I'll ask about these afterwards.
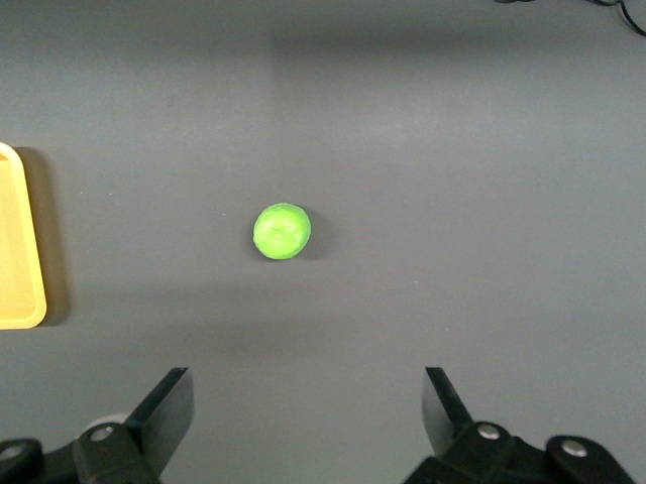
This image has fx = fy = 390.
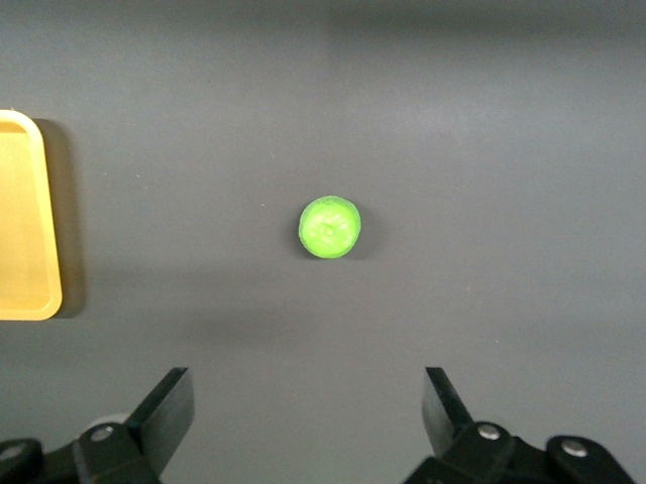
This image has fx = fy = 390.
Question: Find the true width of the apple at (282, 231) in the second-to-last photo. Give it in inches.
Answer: 2.8

